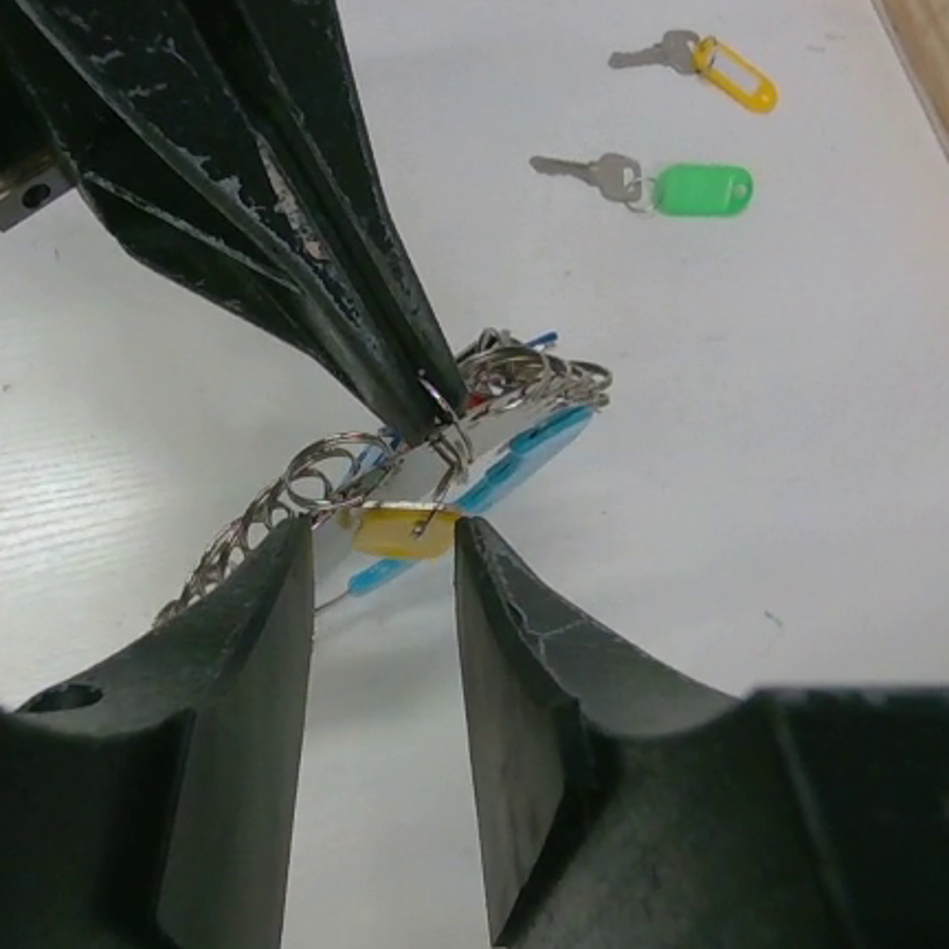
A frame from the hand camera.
Prompt: How far to go forward till I'm level with the green-tagged key located at (690, 190)?
Response: 24.6cm

Prompt: Would the hand remain short of the yellow tag located at (719, 64) following a 60cm forward move along its axis?
Response: No

Prompt: Please report the left/right offset of the yellow tag located at (719, 64) from the gripper.
Response: 16.3cm right

